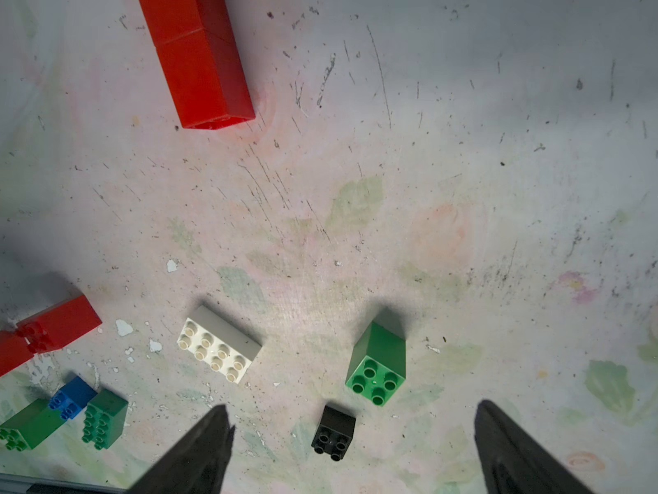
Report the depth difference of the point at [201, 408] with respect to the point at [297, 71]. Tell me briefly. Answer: 5.0 inches more distance.
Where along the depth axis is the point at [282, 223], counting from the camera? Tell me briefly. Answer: I'd estimate 8.3 inches.
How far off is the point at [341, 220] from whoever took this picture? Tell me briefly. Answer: Depth: 7.9 inches.
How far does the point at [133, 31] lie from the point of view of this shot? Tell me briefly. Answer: Its depth is about 7.7 inches.
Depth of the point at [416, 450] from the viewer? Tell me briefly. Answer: Close to 9.9 inches.
